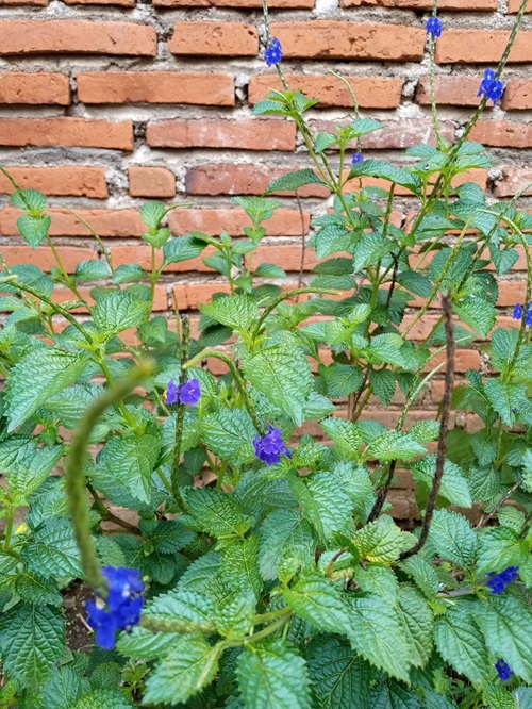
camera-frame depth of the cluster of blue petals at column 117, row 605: 49.2 cm
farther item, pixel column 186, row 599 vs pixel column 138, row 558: pixel column 138, row 558
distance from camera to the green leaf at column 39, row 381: 71.5 cm
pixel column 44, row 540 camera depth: 76.3 cm
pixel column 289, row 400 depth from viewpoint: 69.4 cm
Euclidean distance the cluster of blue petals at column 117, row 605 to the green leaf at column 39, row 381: 27.8 cm
